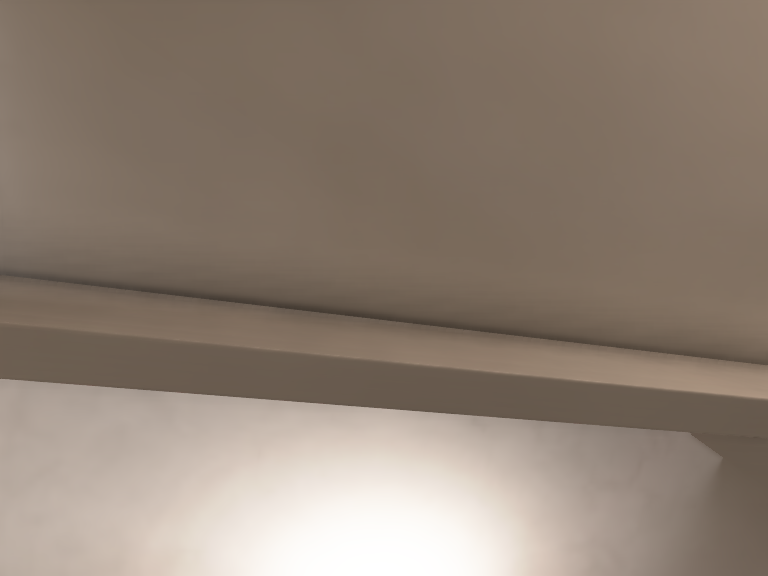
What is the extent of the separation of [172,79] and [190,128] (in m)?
0.03

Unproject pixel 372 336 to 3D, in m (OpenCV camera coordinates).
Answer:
(-0.007, 0.028, 0.307)

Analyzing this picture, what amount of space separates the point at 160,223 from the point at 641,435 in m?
0.38

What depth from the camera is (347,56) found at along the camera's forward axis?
32.9cm

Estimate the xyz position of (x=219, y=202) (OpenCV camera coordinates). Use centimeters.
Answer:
(-10.0, -5.2, 32.7)

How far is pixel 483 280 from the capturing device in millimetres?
372

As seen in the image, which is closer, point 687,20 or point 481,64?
point 481,64

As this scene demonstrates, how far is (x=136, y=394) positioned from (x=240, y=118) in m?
0.18

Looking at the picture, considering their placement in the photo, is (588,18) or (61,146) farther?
(588,18)

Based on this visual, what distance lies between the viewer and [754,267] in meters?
0.42

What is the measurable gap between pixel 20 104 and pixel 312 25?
0.557 feet

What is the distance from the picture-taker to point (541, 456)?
0.41 m

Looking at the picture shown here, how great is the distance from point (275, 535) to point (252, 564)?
0.03 metres

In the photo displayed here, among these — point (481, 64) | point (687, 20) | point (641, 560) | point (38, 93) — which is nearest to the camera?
point (38, 93)

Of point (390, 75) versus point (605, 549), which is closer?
point (390, 75)

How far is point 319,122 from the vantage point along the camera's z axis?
0.33 m

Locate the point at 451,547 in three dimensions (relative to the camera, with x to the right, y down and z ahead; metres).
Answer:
(0.051, 0.194, 0.402)

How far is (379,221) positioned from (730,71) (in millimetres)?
279

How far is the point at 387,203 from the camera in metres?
0.35

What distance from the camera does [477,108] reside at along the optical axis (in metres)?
0.35

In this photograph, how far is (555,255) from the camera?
38.1cm

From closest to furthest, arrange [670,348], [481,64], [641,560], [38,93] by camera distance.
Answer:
[38,93] → [481,64] → [670,348] → [641,560]

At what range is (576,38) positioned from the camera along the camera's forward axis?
0.36 metres
